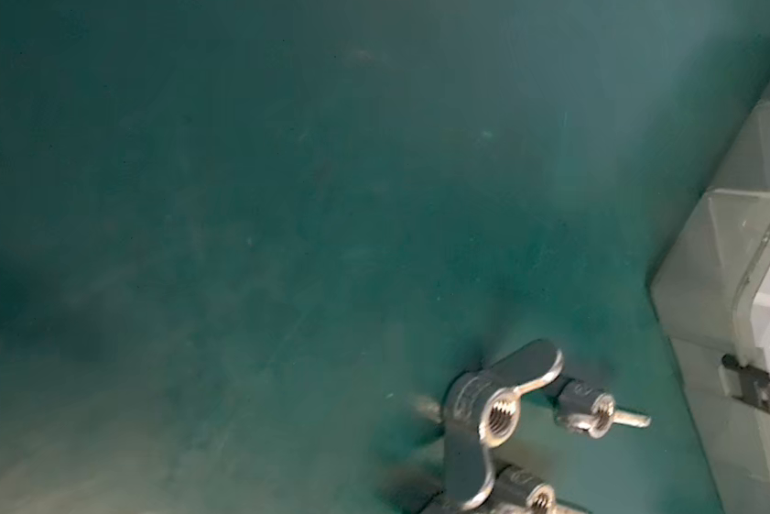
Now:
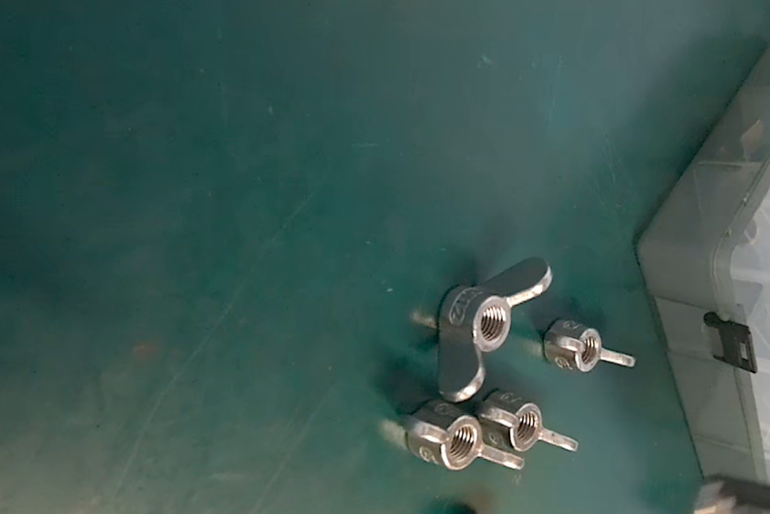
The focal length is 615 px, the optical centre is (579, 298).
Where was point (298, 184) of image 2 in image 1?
[284, 311]
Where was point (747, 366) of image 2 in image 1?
[767, 408]
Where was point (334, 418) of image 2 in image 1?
out of view
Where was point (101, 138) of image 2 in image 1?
[58, 314]
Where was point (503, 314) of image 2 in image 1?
[511, 406]
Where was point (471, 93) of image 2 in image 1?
[470, 172]
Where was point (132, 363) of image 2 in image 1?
out of view
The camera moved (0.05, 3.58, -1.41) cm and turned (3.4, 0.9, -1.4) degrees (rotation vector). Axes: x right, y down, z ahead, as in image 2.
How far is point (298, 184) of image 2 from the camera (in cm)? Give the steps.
Same point in image 1: (284, 311)
Lens distortion: small
With the camera's turn undone = (284, 311) rotated by (-3.4, -0.9, 1.4) degrees = (271, 340)
Disparity in y = 340 - 184 = 156 px
Pixels from centre = 340 - 298 = 42 px
Depth = (focal length × move down - pixels from centre × move ahead) / disparity = (615 × 3.58 - 42 × (-1.41)) / 156 = (2201.7 - (-59.22)) / 156 = 2260.92 / 156 = 14.5 cm
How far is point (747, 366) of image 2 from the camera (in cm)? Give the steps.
Same point in image 1: (767, 408)
Lens distortion: small
With the camera's turn undone = (767, 408) rotated by (-3.4, -0.9, 1.4) degrees = (756, 450)
Disparity in y = 450 - 366 = 84 px
Pixels from centre = 450 - 298 = 152 px
Depth = (focal length × move down - pixels from centre × move ahead) / disparity = (615 × 3.58 - 152 × (-1.41)) / 84 = (2201.7 - (-214.32)) / 84 = 2416.02 / 84 = 28.8 cm
